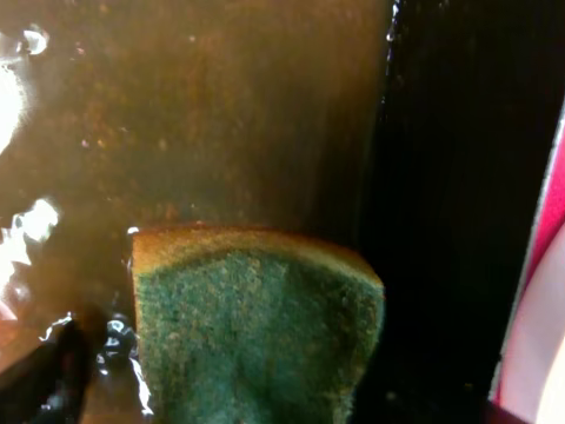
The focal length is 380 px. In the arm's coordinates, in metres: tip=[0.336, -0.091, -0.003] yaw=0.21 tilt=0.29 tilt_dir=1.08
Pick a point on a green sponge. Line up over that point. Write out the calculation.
Green sponge: pixel (254, 330)
Spot straight below the gripper: (222, 348)
Error right in the image ≈ 0.004 m
Error up in the image ≈ 0.011 m
Image right, in the arm's axes = (cos(yaw), sin(yaw)) = (cos(0.21), sin(0.21)) = (0.978, 0.208)
Image up, in the arm's axes = (-sin(yaw), cos(yaw)) = (-0.208, 0.978)
Move = error right · image right + error up · image up = 0.004 · (0.978, 0.208) + 0.011 · (-0.208, 0.978) = (0.002, 0.012) m
New position = tip + move = (0.336, -0.091) + (0.002, 0.012) = (0.338, -0.079) m
Length of the move = √(0.002² + 0.012²) = 0.012 m
Already lined up (within 0.02 m)? 0.012 < 0.02, so yes
